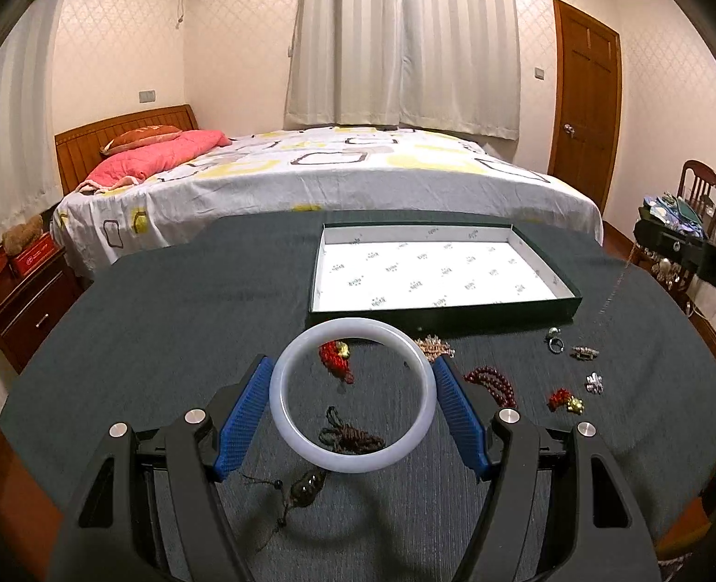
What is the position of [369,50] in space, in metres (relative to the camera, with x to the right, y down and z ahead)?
(0.079, -1.569, 1.383)

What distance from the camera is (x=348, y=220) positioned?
57.9 cm

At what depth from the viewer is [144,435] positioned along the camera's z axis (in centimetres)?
6.1

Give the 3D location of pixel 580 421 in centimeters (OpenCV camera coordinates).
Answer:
(20.5, 12.0, 18.3)

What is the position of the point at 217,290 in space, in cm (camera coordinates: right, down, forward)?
(-18.7, -0.1, 34.9)

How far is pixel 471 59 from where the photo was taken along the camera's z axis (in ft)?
4.380

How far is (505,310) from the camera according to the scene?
272 millimetres

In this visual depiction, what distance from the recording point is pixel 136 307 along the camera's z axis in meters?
0.315

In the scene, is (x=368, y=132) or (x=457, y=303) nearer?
(x=457, y=303)

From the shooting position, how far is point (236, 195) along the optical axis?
0.653 metres

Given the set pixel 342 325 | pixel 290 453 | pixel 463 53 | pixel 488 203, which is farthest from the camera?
pixel 463 53

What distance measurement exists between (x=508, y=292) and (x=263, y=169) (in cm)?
66.5

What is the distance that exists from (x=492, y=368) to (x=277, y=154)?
37.01 inches

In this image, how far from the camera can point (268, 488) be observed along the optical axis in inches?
6.31

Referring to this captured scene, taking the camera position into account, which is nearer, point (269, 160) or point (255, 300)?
point (255, 300)

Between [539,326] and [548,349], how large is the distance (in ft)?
0.125

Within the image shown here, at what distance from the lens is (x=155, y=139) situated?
994 mm

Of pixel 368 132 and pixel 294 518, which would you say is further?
pixel 368 132

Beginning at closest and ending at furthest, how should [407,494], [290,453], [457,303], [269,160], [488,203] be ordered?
[407,494] → [290,453] → [457,303] → [488,203] → [269,160]

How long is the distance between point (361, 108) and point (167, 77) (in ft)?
4.962

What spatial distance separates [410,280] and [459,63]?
6.242 feet

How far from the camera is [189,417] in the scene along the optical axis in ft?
0.215

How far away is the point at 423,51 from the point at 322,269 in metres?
1.881
